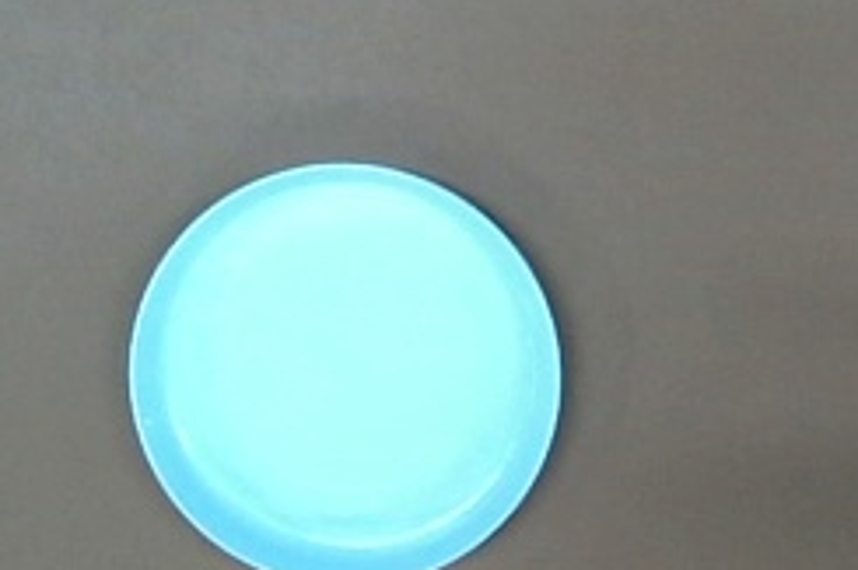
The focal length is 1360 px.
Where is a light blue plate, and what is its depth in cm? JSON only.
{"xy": [344, 347], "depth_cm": 59.9}
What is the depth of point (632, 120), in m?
0.597
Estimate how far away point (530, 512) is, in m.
0.612
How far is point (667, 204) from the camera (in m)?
0.601
